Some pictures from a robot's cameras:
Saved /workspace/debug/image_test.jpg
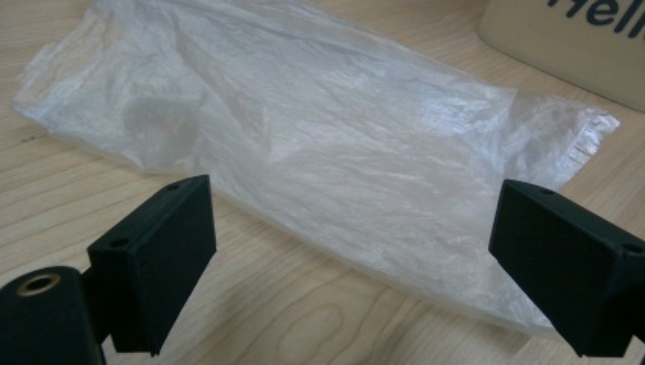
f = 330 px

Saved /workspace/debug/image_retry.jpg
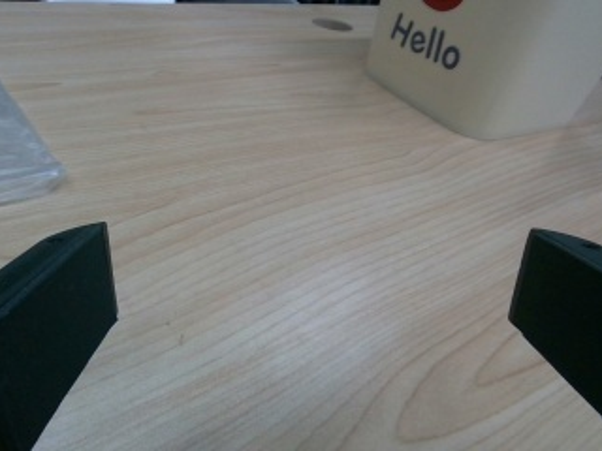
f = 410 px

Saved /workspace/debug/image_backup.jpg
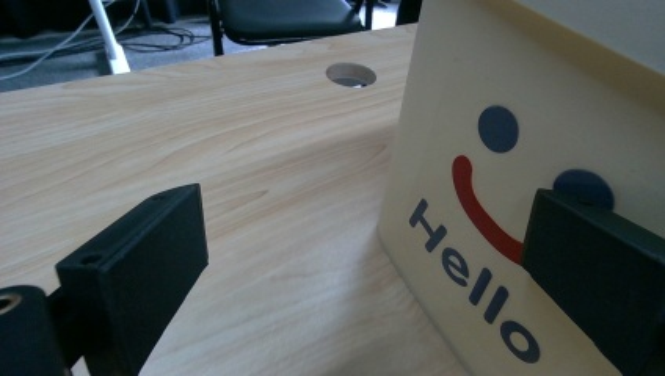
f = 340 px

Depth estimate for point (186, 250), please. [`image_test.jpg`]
3.1 inches
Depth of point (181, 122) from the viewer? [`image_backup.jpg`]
10.2 inches
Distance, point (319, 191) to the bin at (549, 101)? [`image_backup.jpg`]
6.1 inches
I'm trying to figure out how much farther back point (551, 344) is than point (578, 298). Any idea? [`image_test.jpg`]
1.8 inches
